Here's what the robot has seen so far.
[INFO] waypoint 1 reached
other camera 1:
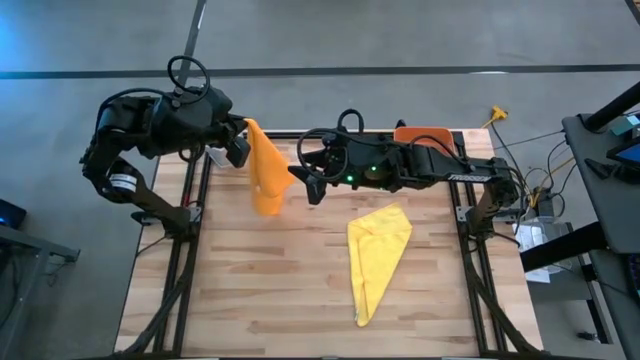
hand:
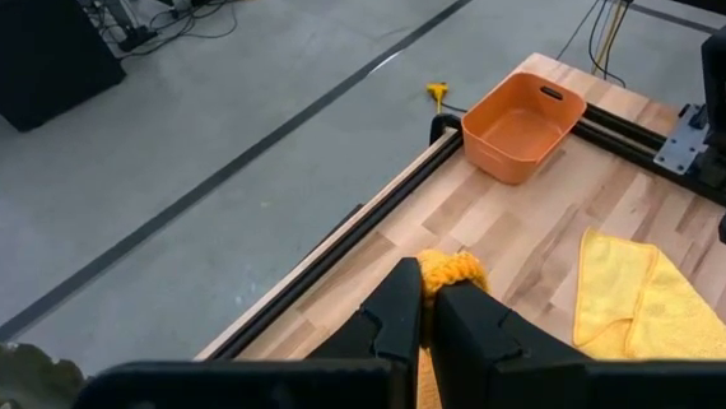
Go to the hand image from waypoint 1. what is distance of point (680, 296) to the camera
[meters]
approx. 0.54 metres
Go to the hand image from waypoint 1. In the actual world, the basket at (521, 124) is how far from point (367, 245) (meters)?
approx. 0.38 metres
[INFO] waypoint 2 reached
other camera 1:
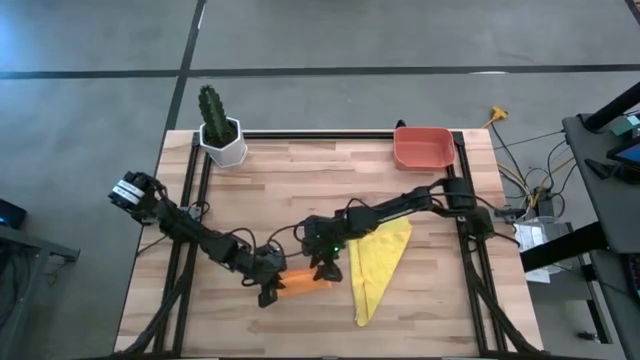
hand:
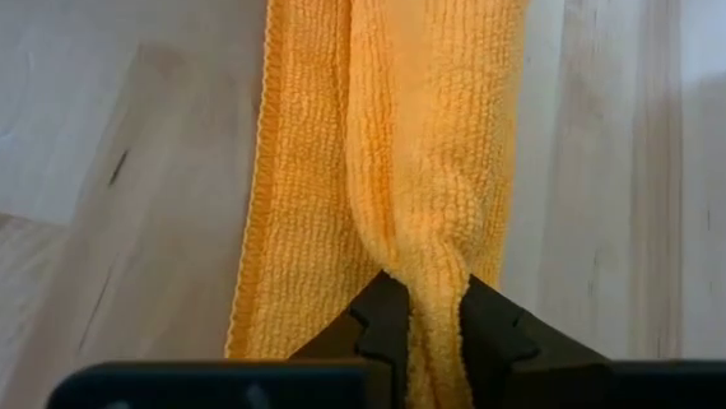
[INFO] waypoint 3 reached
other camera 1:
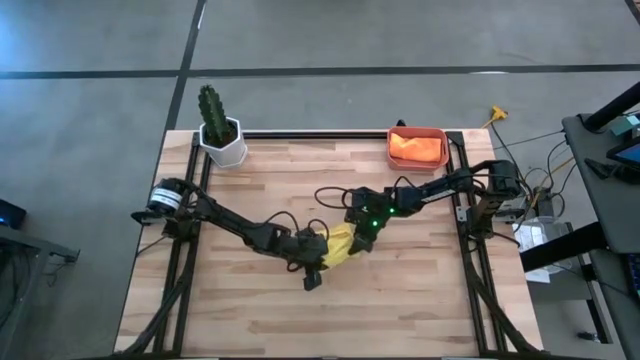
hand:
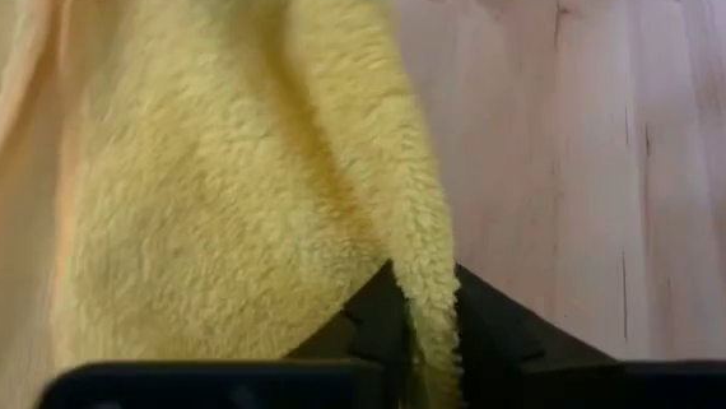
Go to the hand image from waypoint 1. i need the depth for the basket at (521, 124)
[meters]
approx. 0.77 metres
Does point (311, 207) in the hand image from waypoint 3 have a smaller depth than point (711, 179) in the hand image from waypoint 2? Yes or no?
yes
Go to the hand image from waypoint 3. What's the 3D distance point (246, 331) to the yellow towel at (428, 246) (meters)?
approx. 0.05 metres
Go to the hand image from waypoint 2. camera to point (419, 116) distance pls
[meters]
approx. 0.09 metres
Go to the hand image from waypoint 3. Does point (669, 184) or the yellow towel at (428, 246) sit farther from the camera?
point (669, 184)
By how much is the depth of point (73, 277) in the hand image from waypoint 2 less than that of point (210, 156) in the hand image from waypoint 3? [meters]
0.02 metres
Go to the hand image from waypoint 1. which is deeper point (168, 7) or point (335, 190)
point (168, 7)
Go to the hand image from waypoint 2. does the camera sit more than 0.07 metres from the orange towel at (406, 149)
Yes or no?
yes
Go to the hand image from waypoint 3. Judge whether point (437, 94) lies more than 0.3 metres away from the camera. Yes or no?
no
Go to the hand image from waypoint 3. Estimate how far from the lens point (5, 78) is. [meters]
approx. 0.12 metres
